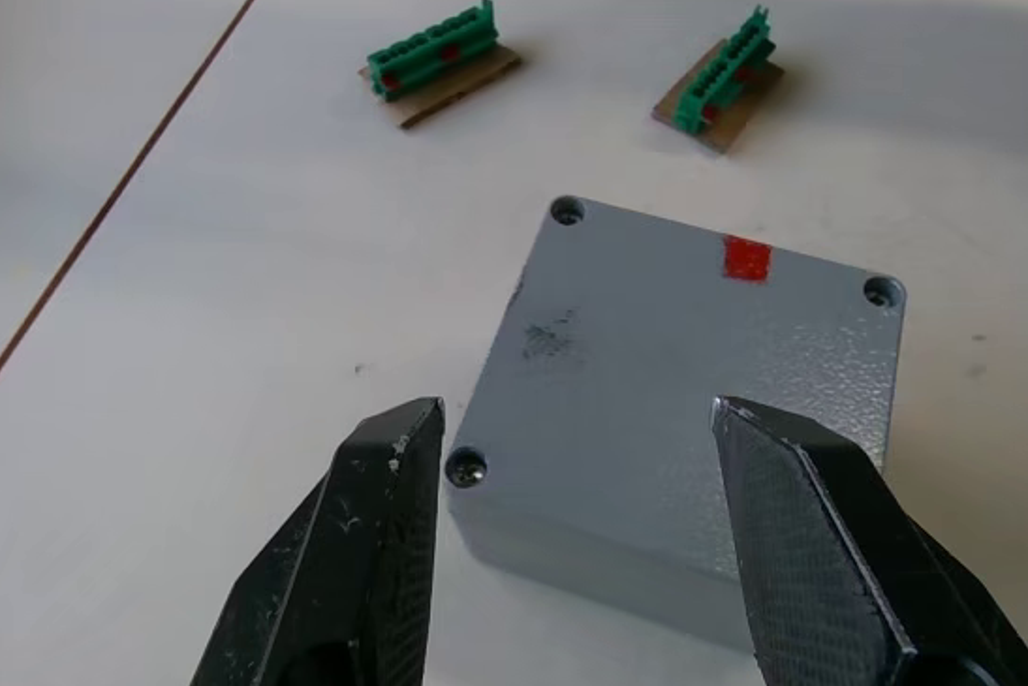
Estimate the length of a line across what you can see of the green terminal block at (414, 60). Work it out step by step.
True size: about 4.7 cm
Opposite edges: (372, 82), (493, 21)
Size in pixels = sqrt((493 - 372)^2 + (82 - 21)^2) = 136 px
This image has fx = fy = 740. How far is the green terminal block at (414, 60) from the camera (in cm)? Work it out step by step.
Distance from the camera = focal length * true size / size in pixels = 740 * 4.7 / 136 = 25.6 cm
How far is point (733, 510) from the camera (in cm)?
9.5
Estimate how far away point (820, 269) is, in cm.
15.0
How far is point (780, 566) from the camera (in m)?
0.078
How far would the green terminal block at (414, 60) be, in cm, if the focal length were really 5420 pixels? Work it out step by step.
Distance from the camera = focal length * true size / size in pixels = 5420 * 4.7 / 136 = 187.3 cm
